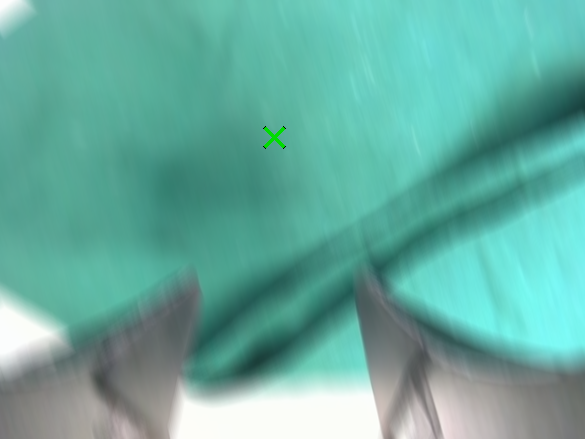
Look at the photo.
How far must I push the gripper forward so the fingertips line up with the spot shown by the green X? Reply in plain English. The fingertips would draw level with the spot shown by the green X after a forward move of 5.7 cm.
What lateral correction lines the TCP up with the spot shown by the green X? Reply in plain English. For the fingers to line up with the spot shown by the green X, the hand should shift 0.2 cm to the left.
